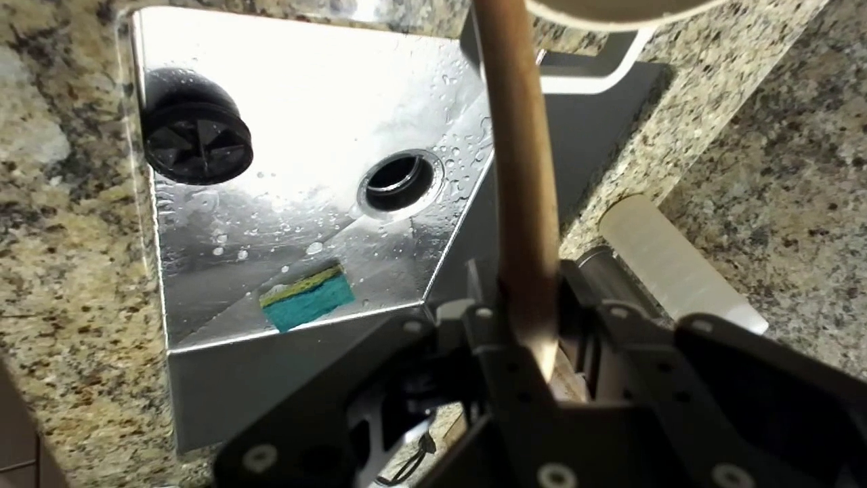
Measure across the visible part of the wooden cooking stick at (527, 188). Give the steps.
True size ≈ 1.7 cm
Edge pixels: (499, 191), (555, 186)
Size in pixels = √((555 - 499)² + (191 - 186)²) = 56 px
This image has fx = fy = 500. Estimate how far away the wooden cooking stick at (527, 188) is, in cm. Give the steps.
Depth = focal length · true size / size in pixels = 500 · 1.7 / 56 = 15.2 cm
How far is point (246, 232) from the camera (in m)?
0.554
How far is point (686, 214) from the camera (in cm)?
55.1
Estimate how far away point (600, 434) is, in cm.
8.8
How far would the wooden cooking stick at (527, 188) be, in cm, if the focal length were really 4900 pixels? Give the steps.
Depth = focal length · true size / size in pixels = 4900 · 1.7 / 56 = 148.8 cm
